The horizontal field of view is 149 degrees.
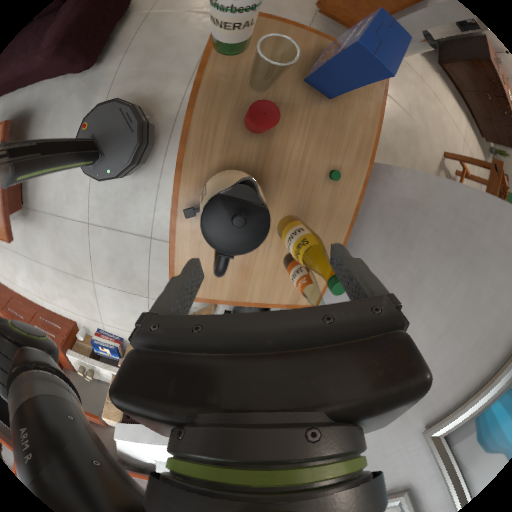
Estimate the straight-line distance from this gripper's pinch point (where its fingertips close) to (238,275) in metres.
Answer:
0.45

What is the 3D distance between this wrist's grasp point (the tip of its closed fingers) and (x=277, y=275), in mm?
474

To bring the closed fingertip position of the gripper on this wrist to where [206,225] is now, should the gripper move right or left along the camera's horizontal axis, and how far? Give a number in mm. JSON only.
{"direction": "left", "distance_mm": 88}

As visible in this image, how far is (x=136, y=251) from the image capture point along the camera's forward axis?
1.38 meters

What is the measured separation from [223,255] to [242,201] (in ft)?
0.33

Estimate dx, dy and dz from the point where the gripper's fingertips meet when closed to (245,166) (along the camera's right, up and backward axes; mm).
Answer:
(-34, 229, -294)

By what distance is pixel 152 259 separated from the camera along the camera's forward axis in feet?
4.70

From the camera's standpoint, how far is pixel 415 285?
1.484ft

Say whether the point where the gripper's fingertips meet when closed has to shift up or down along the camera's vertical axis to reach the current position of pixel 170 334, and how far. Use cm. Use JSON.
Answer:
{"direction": "down", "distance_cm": 2.7}

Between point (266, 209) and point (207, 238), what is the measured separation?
0.356 ft

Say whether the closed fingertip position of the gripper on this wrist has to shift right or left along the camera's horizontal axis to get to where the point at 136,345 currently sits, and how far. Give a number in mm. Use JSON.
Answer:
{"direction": "left", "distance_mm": 57}

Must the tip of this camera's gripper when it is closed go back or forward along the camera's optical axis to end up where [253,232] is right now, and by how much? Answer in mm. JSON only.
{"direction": "forward", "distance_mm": 160}

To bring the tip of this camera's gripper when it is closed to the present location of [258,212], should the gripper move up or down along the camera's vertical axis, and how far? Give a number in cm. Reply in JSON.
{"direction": "up", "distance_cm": 7.4}

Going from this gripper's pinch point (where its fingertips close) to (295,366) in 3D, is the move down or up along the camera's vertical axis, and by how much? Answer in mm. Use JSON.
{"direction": "down", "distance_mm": 28}

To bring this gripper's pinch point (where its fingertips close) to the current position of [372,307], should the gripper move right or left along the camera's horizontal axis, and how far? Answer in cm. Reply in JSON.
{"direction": "right", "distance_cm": 3.9}

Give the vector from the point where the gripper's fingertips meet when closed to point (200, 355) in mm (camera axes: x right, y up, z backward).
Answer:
(-27, -30, 104)

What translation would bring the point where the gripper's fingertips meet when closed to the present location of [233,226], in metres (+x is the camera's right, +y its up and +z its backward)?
(-0.042, 0.049, -0.132)

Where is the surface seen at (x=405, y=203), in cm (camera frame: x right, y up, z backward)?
(52.1, 18.3, -52.9)

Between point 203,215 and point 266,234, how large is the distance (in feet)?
0.36

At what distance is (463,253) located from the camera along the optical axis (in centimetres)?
30.9
